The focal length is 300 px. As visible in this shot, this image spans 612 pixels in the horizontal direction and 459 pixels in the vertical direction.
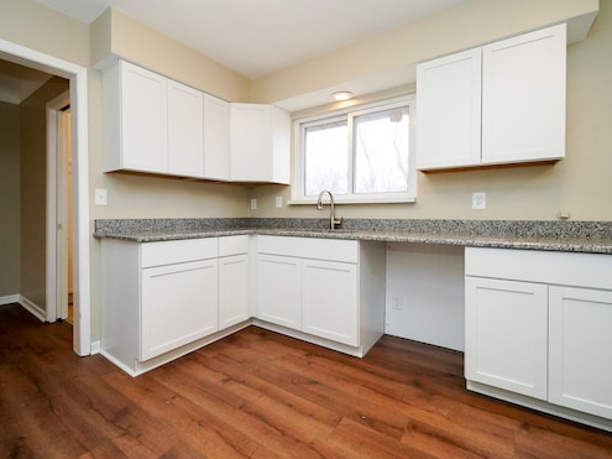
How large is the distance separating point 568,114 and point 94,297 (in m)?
3.36

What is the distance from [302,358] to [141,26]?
8.63 ft

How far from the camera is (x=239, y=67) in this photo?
277cm

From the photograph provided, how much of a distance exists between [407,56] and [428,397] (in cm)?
218

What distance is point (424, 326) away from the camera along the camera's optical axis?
8.18 ft

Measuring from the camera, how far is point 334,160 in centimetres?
295

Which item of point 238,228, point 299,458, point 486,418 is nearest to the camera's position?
point 299,458

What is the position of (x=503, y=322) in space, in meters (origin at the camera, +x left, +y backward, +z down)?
(-1.02, -1.72, 0.48)

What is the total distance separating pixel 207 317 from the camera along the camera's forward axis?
2.21 m

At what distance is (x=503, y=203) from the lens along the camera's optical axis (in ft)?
7.15

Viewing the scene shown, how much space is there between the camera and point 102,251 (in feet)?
6.78

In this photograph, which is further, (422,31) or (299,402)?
(422,31)

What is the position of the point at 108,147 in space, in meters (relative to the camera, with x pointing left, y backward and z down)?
(1.44, -2.03, -0.59)

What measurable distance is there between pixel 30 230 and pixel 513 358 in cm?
434

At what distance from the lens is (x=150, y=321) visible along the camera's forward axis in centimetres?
183

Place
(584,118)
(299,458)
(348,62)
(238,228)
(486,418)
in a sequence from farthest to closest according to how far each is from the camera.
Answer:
(238,228) → (348,62) → (584,118) → (486,418) → (299,458)

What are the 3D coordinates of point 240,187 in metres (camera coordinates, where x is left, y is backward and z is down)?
(0.75, -3.29, -0.47)

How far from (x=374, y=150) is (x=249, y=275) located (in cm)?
155

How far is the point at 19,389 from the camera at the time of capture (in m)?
1.59

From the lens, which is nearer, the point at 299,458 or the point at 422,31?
the point at 299,458

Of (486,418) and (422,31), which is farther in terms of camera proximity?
(422,31)

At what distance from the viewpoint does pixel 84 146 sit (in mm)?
1962

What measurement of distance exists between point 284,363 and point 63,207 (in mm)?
2542
